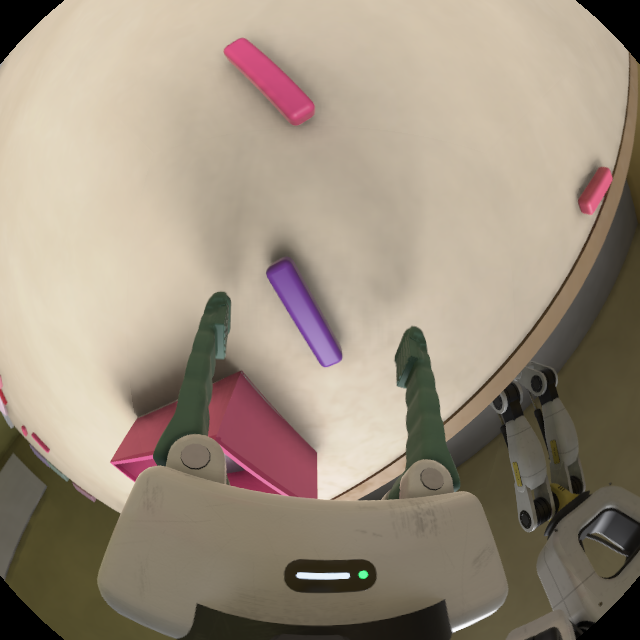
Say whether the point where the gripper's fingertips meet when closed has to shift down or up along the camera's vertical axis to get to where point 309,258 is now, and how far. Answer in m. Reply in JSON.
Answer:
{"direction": "up", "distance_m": 0.055}

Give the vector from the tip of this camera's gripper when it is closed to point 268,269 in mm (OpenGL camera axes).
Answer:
(-36, 43, 1)

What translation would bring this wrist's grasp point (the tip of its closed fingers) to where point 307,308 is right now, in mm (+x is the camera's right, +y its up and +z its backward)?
(-7, 15, -10)

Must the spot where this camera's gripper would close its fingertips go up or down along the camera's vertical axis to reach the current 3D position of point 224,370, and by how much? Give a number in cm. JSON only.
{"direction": "down", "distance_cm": 4.6}

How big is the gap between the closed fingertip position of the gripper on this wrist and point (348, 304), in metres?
0.046

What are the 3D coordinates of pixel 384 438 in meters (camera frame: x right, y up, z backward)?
(0.084, -0.155, -0.289)

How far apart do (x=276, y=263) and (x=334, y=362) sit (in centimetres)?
9.5

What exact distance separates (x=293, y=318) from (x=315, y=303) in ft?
0.069

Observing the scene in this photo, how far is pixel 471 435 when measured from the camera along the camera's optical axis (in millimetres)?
1522

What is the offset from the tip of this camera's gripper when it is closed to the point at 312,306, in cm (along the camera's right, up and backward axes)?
(-0.4, 1.6, -1.1)

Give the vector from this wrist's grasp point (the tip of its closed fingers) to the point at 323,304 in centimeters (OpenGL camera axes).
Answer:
(0.5, 1.9, -3.2)

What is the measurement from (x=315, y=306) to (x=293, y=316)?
0.019 meters

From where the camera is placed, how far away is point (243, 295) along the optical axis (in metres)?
0.204

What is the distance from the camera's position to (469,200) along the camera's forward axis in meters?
0.169

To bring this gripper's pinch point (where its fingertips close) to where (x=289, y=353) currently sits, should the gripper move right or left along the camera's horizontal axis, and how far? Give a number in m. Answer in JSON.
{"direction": "left", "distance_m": 0.027}

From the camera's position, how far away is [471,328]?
0.222 m

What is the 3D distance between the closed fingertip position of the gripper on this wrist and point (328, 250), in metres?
0.063

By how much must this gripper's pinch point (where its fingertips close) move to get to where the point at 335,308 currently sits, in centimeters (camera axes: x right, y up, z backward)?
(1.5, 1.6, -3.4)

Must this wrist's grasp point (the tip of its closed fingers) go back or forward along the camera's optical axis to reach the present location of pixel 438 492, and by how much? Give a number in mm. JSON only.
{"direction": "back", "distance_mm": 117}

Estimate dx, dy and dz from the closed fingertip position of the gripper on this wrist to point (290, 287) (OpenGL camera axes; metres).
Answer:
(-0.020, 0.030, -0.002)
